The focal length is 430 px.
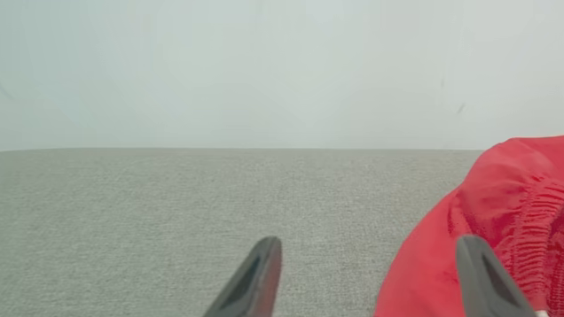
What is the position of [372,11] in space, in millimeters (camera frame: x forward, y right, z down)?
(562, 116, -183)

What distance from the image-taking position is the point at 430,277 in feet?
0.63

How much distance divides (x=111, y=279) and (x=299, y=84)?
398 mm

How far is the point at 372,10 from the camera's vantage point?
0.56 metres

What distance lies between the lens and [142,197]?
348mm

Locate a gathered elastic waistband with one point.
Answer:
(549, 246)

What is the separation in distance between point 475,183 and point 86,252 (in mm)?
241

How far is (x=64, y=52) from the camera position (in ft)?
1.94

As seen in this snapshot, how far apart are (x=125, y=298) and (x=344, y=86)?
1.409 feet

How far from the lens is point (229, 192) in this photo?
0.35 meters

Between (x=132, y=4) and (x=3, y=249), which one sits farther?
(x=132, y=4)

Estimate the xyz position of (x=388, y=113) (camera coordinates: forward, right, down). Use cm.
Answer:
(60.5, 15.1, -6.4)

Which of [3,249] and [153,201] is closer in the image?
[3,249]

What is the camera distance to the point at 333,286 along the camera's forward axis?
239 millimetres

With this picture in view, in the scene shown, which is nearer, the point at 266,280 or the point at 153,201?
the point at 266,280

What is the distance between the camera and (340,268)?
0.25 metres

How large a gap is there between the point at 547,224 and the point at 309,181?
21.1 cm

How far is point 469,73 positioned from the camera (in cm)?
58.2
